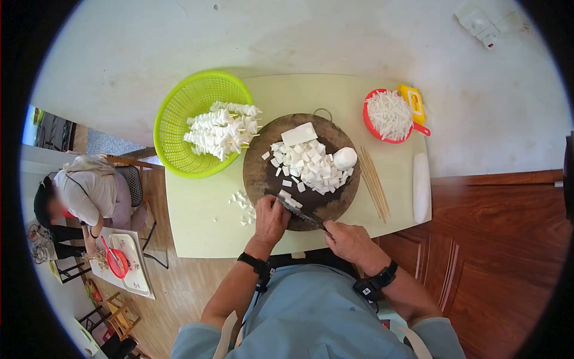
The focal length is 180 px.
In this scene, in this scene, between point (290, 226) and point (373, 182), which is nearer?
point (290, 226)

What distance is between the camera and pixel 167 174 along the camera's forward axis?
1.603ft

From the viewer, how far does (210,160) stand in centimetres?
51.0

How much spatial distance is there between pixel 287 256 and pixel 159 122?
2.919 feet

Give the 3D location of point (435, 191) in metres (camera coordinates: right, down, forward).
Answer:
(0.535, 0.055, 0.579)

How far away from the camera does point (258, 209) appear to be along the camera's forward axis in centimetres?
45.3

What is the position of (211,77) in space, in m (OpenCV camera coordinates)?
(-0.263, -0.298, 0.446)

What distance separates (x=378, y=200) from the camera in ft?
1.879

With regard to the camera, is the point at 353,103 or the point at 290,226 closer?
the point at 290,226

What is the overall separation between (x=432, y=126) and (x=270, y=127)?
601 mm

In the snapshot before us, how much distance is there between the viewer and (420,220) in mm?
547

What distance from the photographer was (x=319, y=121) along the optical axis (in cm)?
52.6

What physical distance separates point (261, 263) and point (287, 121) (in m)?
0.382

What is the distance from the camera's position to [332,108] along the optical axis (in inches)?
22.11

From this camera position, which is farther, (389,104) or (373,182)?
(373,182)

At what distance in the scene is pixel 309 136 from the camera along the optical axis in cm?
49.2

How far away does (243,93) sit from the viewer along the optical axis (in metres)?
0.448

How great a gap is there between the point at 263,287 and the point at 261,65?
626 millimetres

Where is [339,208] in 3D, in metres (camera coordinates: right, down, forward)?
(0.116, 0.090, 0.521)

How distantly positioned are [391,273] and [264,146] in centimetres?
44.4

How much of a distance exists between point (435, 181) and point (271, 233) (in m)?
0.628
